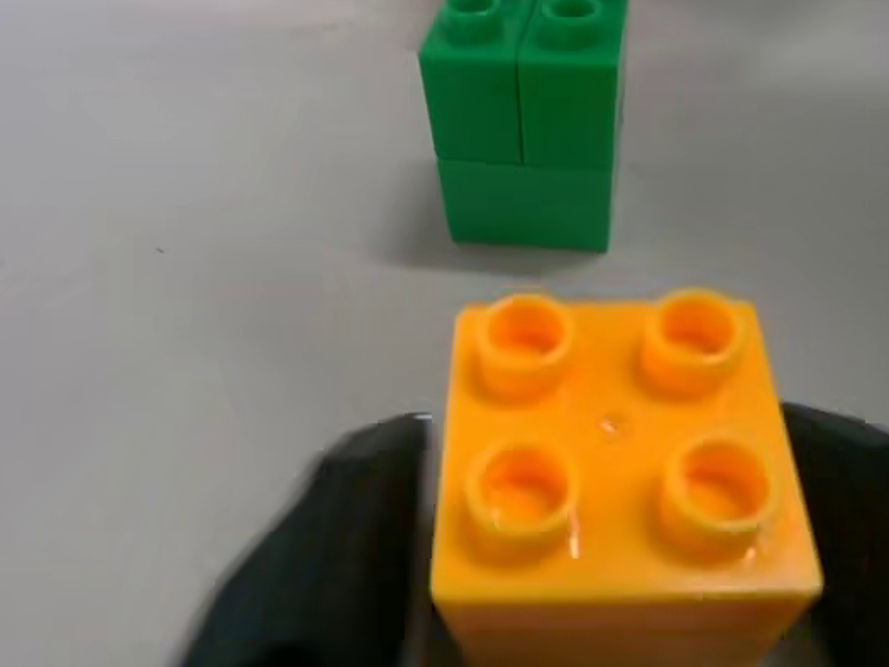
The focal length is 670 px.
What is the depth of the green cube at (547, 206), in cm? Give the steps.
True span ≈ 2.9 cm
Endpoints: (444, 201), (609, 210)
Apparent span = √((609 - 444)² + (210 - 201)²) = 165 px
Distance = focal length · true span / apparent span = 670 · 2.9 / 165 = 11.8 cm
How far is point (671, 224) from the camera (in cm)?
13.0
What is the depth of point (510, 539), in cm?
6.0
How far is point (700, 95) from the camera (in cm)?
15.3
